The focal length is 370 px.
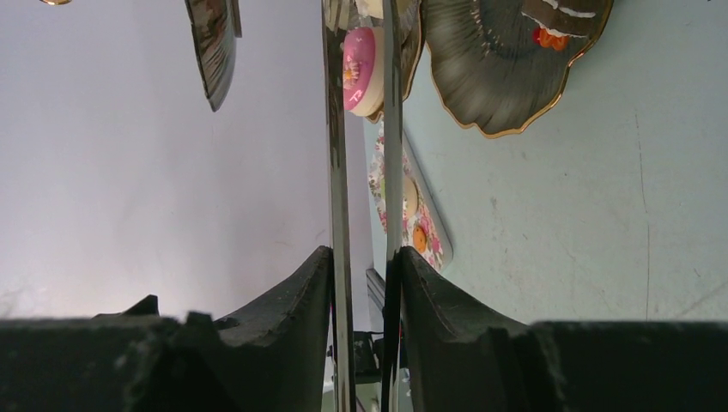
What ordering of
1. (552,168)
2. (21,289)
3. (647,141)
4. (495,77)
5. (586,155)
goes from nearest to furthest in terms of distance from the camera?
(647,141), (586,155), (552,168), (495,77), (21,289)

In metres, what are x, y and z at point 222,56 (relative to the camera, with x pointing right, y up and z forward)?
(-0.085, 0.089, 0.217)

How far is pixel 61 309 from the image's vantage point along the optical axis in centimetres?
82.4

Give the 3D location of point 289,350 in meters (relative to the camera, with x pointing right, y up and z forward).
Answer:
(-0.016, -0.030, 0.078)

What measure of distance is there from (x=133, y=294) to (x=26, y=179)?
0.323 metres

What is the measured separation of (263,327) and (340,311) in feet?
0.204

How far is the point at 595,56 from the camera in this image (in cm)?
25.2

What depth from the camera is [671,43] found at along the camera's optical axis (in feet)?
0.675

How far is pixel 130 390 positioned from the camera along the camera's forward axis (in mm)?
33

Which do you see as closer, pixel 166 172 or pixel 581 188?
pixel 581 188

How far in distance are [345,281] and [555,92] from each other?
203mm

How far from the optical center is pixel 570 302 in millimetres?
306

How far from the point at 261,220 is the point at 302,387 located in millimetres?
848

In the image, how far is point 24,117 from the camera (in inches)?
28.81

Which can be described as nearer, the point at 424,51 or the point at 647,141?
the point at 647,141

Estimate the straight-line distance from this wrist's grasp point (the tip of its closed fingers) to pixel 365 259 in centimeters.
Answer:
86.1

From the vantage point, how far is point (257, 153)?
0.870m

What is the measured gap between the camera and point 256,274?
0.930 metres

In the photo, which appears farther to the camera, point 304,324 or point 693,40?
point 693,40

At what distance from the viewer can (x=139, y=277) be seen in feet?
2.806

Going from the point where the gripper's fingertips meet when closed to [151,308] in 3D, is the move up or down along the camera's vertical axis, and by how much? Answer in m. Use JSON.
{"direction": "down", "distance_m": 0.134}

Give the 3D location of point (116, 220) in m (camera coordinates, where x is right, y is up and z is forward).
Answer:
(-0.559, -0.030, 0.817)

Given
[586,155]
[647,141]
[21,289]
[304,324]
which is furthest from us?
[21,289]

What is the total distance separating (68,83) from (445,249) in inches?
31.94

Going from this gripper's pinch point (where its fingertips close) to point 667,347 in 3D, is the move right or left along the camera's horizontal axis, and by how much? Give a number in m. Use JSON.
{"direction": "right", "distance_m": 0.027}

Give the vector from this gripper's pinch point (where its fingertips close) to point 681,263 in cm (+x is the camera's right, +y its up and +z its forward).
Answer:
(18.7, -1.6, 6.7)

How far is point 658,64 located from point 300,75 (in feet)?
2.486
